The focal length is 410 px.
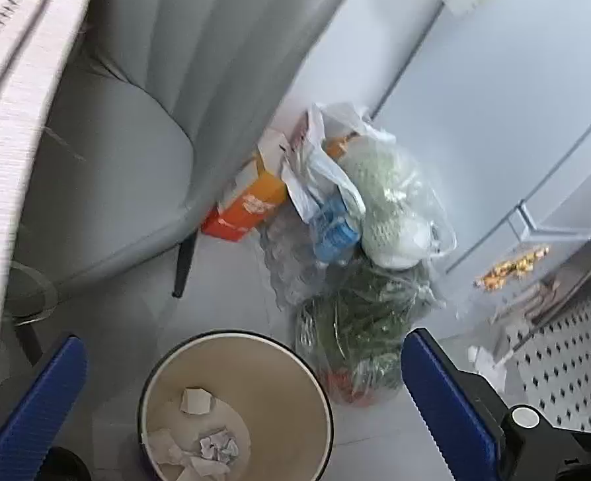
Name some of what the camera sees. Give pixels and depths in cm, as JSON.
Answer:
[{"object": "bin", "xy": [312, 395], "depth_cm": 51.9}]

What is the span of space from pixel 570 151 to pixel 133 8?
808 millimetres

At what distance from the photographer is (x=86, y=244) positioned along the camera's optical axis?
0.466m

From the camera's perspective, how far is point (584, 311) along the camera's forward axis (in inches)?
68.91

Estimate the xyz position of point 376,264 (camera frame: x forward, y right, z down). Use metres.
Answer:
(0.846, 0.171, 0.052)

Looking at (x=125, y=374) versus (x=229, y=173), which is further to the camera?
(x=125, y=374)

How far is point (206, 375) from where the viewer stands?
0.602m

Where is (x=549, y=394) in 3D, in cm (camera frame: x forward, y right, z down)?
(131.1, 103.1, 61.4)

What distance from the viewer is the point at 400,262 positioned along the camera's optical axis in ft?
2.670

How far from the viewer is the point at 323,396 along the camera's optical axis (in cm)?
50.9

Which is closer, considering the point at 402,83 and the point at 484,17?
the point at 484,17

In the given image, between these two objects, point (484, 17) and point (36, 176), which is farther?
point (484, 17)

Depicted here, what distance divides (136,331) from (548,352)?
157.5cm

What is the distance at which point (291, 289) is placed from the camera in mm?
1016

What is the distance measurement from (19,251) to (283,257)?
0.695 m

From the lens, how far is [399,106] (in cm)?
99.0

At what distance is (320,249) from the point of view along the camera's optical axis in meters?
0.885

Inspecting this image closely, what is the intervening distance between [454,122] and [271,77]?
57.0 centimetres
